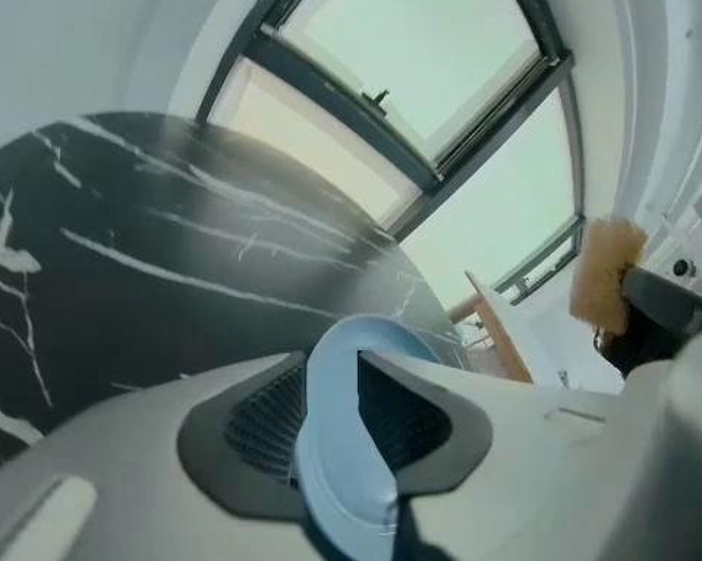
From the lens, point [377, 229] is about 55.8 cm away.
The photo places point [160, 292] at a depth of 14.2 cm.
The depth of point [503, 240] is 148.8 cm.
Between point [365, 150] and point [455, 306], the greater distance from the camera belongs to point [455, 306].
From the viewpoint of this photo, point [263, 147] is 40.3 cm away.
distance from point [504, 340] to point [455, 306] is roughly 29.5 cm
